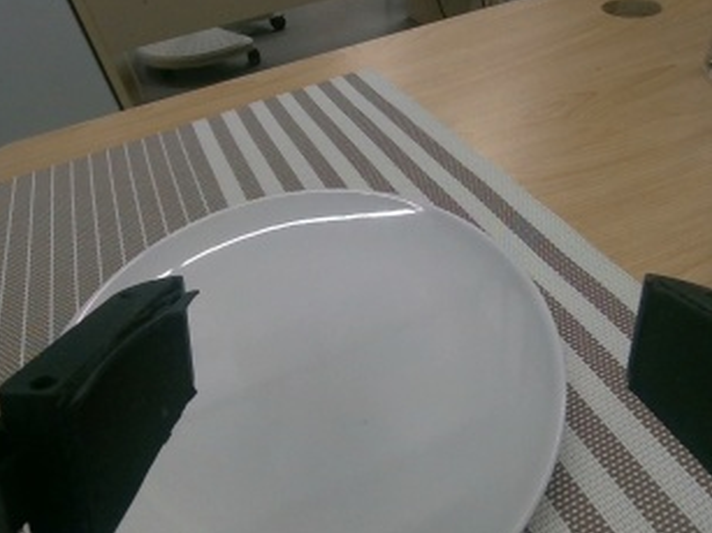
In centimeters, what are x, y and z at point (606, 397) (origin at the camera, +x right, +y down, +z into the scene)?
(9.3, 4.9, 18.5)

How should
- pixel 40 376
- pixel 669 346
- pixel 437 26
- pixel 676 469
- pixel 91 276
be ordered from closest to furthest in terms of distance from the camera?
1. pixel 40 376
2. pixel 669 346
3. pixel 676 469
4. pixel 91 276
5. pixel 437 26

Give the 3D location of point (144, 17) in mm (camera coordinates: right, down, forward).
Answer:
(-536, -634, 1273)

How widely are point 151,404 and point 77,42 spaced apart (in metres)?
1.431

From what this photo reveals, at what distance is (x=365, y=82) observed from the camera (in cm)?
39.2

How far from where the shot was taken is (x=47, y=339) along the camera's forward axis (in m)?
0.236

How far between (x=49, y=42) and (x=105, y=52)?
123mm

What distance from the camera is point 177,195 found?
0.310 m

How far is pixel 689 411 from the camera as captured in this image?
0.081 metres

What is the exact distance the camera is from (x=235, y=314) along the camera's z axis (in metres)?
0.227

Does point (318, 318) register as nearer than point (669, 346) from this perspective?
No

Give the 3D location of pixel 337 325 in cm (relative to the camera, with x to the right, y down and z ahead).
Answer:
(-0.8, 2.5, 21.7)

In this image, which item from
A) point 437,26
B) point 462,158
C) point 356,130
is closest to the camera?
point 462,158

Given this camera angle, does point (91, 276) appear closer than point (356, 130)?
Yes

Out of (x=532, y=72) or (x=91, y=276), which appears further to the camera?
(x=532, y=72)

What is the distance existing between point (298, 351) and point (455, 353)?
0.064m

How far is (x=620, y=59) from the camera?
37.5 cm

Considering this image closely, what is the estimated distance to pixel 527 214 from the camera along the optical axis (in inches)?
10.31

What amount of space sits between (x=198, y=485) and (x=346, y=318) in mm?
87

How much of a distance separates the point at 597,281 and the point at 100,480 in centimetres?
21.5

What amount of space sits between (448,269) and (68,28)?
1.338m

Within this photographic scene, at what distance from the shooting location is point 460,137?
322mm

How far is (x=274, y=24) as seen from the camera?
84.37 inches
